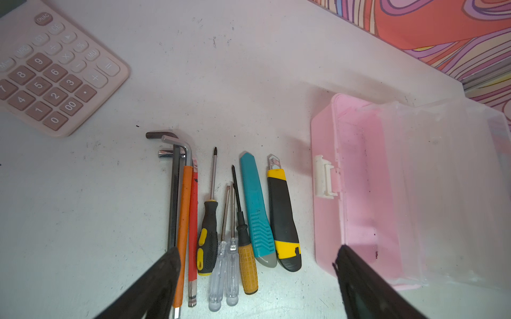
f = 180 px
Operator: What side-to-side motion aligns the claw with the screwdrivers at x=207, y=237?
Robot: Best guess: 2.4 inches to the left.
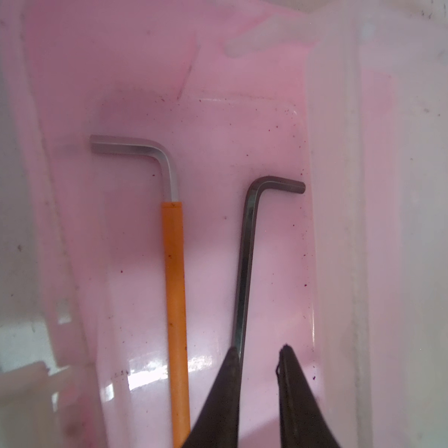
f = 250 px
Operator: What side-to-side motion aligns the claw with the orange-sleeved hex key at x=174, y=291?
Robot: Best guess: 1.8 inches to the left.
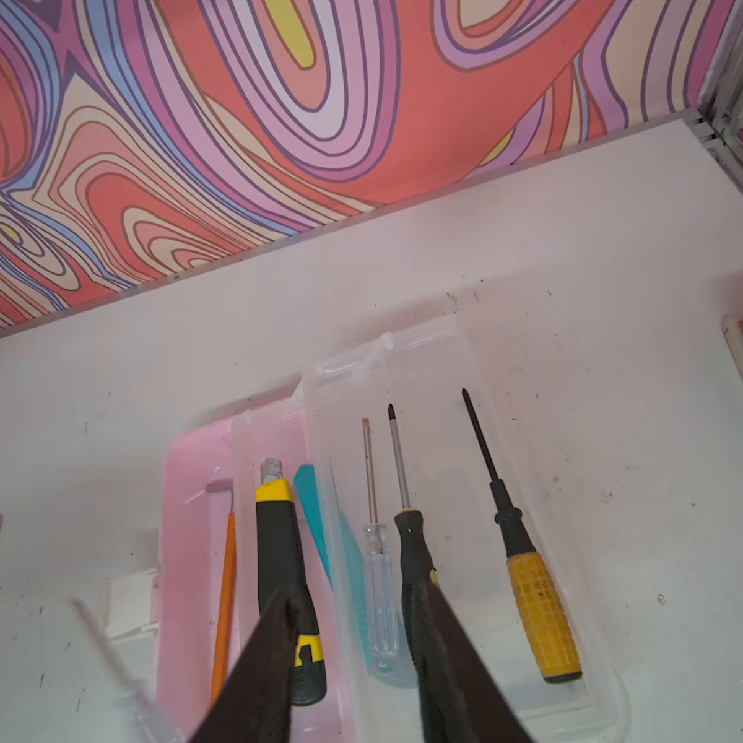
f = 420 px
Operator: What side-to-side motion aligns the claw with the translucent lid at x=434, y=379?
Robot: Best guess: 2.6 inches to the right.
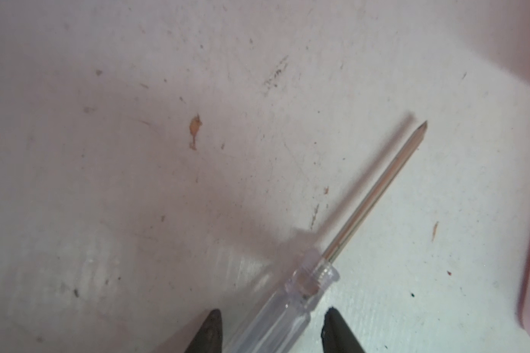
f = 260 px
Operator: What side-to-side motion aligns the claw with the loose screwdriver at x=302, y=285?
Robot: Best guess: 0.5 inches to the right.
